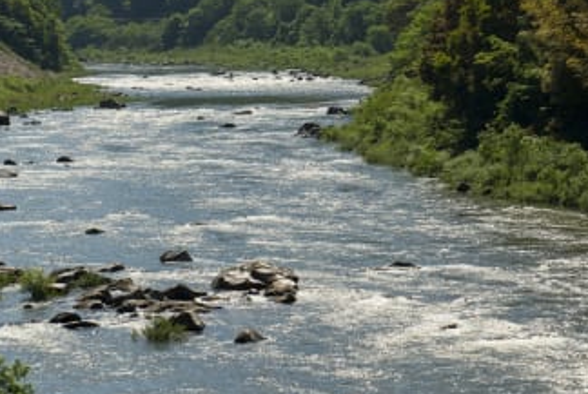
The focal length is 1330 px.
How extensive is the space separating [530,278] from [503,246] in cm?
689

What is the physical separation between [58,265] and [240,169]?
2905cm

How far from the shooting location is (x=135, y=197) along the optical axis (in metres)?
71.0

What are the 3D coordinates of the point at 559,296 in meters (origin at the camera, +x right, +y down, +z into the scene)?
(8.68, 3.28, 43.24)

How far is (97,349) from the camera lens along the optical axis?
39461 millimetres

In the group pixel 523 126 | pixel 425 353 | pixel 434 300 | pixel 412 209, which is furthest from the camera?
pixel 523 126

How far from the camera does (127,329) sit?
4168 cm

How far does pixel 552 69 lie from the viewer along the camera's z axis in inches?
2897

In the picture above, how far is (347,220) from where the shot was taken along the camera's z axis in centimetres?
6120

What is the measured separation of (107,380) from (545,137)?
43.0 m

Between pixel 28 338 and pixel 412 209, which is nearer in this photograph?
pixel 28 338

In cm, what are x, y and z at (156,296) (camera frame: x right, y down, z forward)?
(-454, 332, 4568)

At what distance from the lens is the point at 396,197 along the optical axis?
226 feet

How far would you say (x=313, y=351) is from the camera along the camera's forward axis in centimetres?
3793

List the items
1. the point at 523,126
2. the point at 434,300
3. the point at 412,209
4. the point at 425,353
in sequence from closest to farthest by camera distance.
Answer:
the point at 425,353 → the point at 434,300 → the point at 412,209 → the point at 523,126

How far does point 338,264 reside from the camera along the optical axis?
50.7m

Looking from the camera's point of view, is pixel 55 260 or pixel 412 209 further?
pixel 412 209

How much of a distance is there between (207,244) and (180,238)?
2227 millimetres

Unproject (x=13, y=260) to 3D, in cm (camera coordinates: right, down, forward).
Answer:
(-1085, 243, 5362)

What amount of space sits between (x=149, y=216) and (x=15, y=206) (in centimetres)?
794

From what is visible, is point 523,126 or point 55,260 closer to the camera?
point 55,260

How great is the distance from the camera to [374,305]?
141 feet

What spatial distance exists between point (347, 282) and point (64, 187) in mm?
31292
